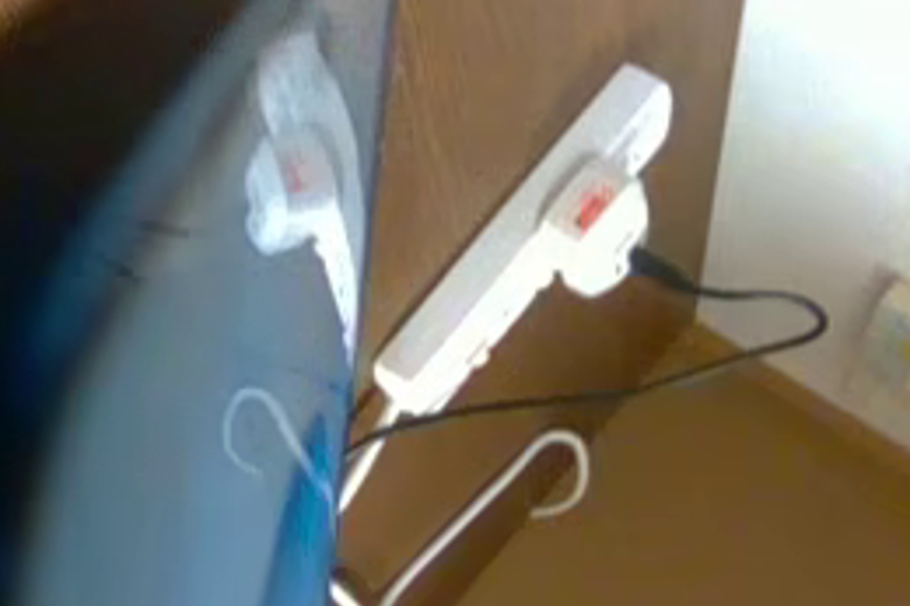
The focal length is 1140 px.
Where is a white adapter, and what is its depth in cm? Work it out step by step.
Position in the image: (568, 211)
Edges: (413, 416), (673, 108)
Span in the image = sqrt((673 - 413)^2 + (416 - 108)^2) = 403 px
Physical span ≈ 21.0 cm
Distance = focal length * physical span / span in the image = 1140 * 21.0 / 403 = 59.4 cm
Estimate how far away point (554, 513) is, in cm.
101.2
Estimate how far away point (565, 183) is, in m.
0.564
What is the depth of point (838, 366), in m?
0.917
